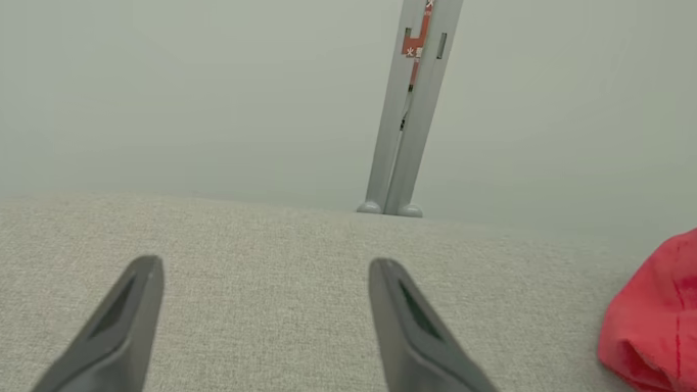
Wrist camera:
What's the distance from my viewpoint to the point at (63, 166)? Use m.
Answer: ~0.721 metres
Measure how far the point at (588, 113) and the point at (63, 166) are from each other. Use m.
Answer: ~0.794 metres
the point at (588, 113) vs the point at (316, 12), which is further away
Answer: the point at (588, 113)
Tell me how far into the scene the point at (312, 282) sits, measured from the camera. Use m.
Answer: ~0.350 metres
What distance separates the point at (472, 35) from the point at (10, 96)? Use m.
Answer: ~0.663 metres
For this image, determine the depth of the point at (10, 96). Use m.
Answer: ~0.667 metres
